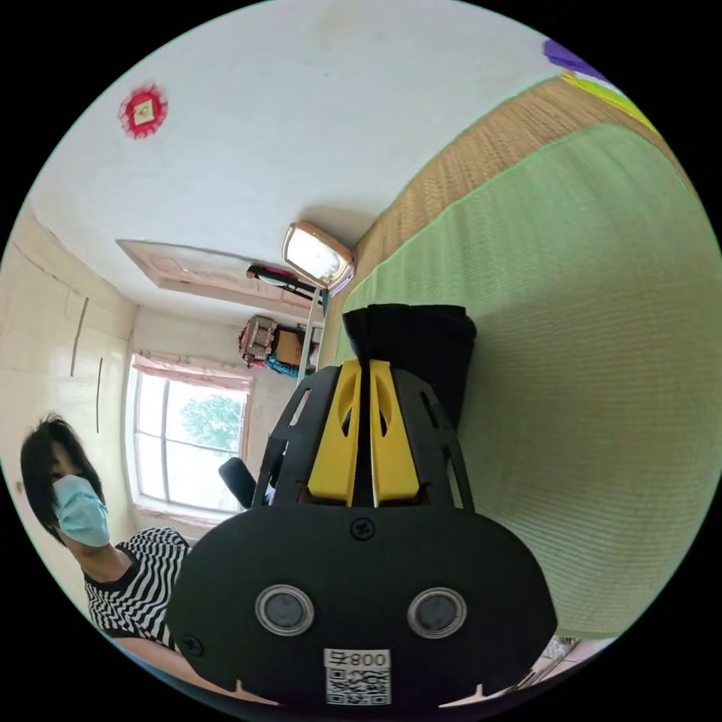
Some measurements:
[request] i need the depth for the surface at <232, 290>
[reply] 213.5 cm
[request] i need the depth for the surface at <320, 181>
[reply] 66.2 cm
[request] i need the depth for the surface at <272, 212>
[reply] 84.8 cm
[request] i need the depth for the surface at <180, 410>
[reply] 288.5 cm
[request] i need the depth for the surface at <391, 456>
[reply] 6.9 cm
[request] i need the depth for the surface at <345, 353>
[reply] 95.1 cm
